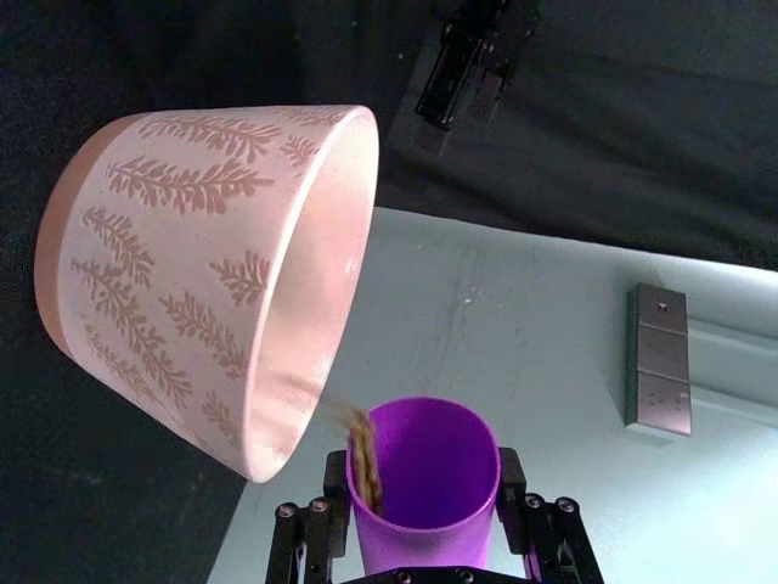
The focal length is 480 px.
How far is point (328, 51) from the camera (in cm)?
33.8
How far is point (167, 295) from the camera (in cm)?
12.0
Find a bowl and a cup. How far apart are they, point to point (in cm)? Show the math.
Bowl: pixel (184, 280), depth ≈ 11.8 cm
Cup: pixel (426, 467), depth ≈ 17.3 cm
Offset in the image plane ≈ 9.2 cm
Depth offset = 17.3 - 11.8 = 5.5 cm
Straight-line distance = √(offset in the image plane² + depth offset²) = √(9.2² + 5.5²) = 10.7 cm
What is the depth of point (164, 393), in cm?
13.0
